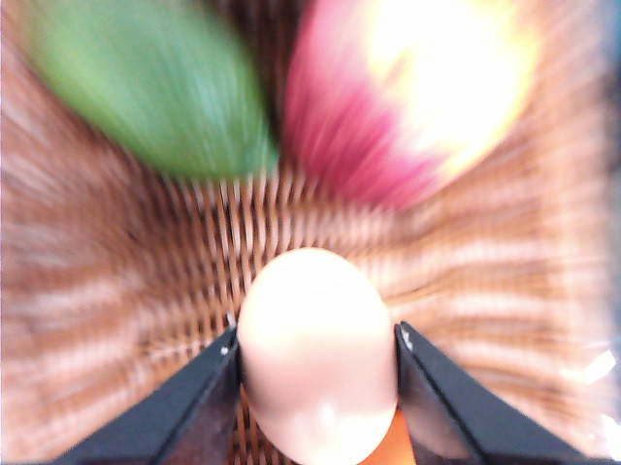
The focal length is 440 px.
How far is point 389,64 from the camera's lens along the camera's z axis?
12.0 cm

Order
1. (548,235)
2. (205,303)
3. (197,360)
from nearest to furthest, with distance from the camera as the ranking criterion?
(197,360) → (548,235) → (205,303)

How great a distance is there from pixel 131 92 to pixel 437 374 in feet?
0.367

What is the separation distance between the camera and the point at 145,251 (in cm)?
17.9

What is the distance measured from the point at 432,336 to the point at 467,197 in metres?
0.065

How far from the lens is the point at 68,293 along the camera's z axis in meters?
0.146

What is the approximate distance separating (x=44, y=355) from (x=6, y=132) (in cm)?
6.8

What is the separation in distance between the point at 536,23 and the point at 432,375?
0.122 metres

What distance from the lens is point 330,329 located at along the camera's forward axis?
0.360 feet

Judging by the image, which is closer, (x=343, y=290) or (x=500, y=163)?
(x=343, y=290)

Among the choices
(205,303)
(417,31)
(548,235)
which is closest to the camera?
(417,31)

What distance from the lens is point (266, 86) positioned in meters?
0.149

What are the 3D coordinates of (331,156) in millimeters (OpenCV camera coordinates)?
(3, -23, 134)

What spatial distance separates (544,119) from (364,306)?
0.094 metres

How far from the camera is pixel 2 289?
125 millimetres

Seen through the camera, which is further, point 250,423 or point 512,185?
point 250,423

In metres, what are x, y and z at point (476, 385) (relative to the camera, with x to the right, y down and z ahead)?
(0.032, 0.031, 0.091)

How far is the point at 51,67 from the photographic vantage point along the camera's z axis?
130mm

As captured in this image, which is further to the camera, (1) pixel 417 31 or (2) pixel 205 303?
(2) pixel 205 303

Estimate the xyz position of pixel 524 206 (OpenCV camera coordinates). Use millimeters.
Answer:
(73, -9, 161)

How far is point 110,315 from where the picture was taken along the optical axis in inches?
6.41

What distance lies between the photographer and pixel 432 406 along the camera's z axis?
3.55 inches

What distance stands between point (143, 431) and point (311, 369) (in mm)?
43
